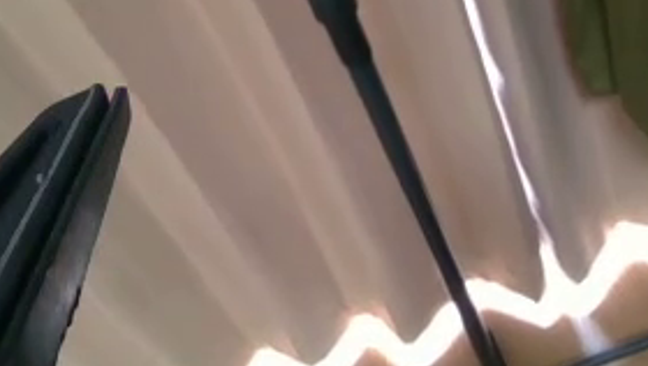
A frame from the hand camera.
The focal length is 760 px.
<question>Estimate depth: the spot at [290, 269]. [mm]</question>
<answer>1160 mm.</answer>
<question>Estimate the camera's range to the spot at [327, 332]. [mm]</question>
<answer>1282 mm.</answer>
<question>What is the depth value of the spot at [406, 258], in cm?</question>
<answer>116.3 cm.</answer>
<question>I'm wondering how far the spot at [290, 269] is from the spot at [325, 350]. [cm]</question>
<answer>22.9 cm.</answer>
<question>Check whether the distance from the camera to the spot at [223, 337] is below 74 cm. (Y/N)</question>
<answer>N.</answer>
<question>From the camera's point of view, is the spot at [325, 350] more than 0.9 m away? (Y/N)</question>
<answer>Y.</answer>
